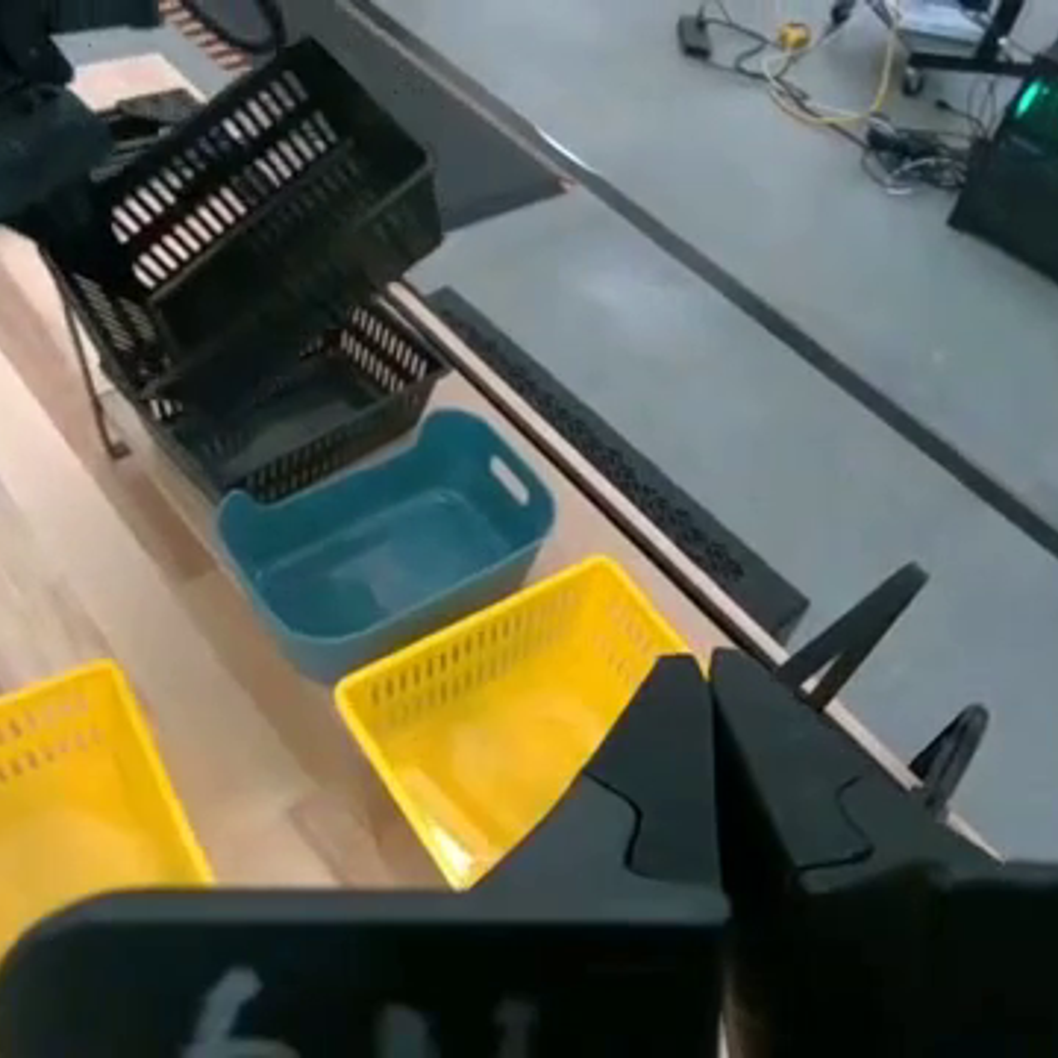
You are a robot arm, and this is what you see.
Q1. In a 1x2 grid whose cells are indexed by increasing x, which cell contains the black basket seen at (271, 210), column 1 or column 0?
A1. Column 0

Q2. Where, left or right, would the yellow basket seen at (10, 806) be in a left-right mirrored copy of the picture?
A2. Right

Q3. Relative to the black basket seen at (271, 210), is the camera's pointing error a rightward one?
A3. Yes

